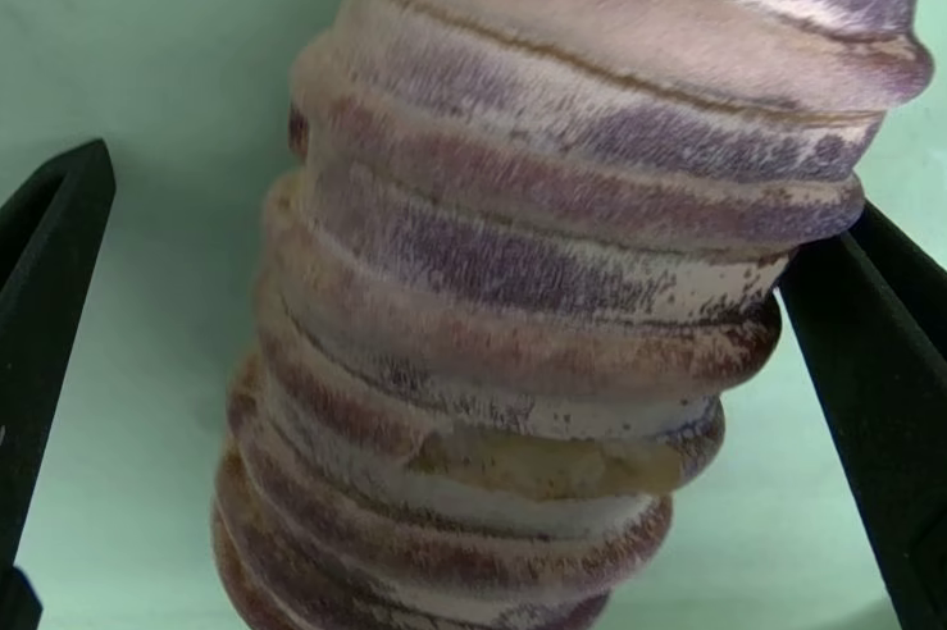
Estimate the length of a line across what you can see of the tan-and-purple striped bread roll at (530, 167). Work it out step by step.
Real size ≈ 6.0 cm
Opposite edges: (289, 107), (818, 239)
Size in the image = √((818 - 289)² + (239 - 107)²) = 545 px
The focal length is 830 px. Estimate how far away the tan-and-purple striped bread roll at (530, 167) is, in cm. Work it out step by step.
Distance from the camera = focal length · real size / size in the image = 830 · 6.0 / 545 = 9.1 cm
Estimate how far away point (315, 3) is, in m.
0.12
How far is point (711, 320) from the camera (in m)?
0.10
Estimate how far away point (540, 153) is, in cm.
8.0
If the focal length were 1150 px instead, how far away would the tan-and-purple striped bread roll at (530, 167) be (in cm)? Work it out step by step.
Distance from the camera = focal length · real size / size in the image = 1150 · 6.0 / 545 = 12.7 cm
